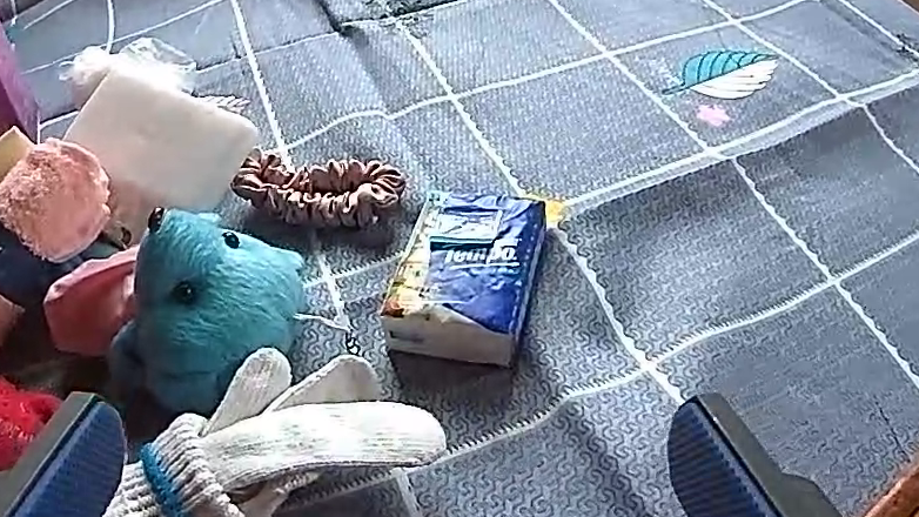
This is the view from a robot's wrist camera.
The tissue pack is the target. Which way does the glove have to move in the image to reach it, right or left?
right
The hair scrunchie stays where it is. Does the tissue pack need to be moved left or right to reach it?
left
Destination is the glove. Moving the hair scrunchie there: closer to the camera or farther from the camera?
closer
